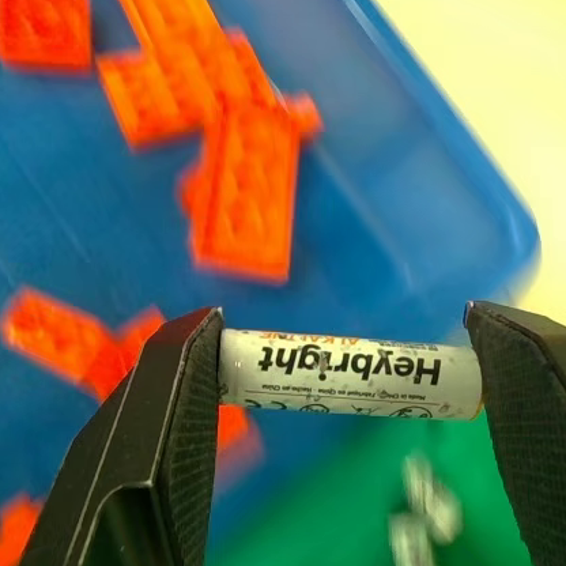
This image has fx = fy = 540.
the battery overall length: 1.8 inches
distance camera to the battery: 3.7 inches
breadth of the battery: 0.5 inches
